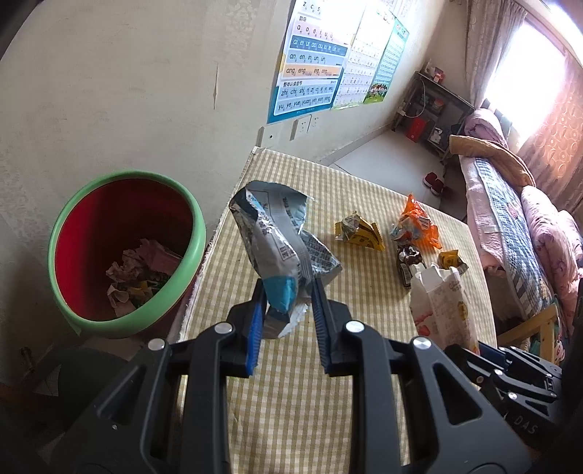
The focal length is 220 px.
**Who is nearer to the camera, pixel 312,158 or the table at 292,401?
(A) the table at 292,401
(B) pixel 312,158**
(A)

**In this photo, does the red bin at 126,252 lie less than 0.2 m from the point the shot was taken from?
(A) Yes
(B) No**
(B)

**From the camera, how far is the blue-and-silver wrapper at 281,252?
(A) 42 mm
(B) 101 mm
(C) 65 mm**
(B)

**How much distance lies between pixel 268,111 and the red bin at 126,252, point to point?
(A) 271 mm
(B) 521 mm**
(B)

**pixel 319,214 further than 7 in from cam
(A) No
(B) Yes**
(B)

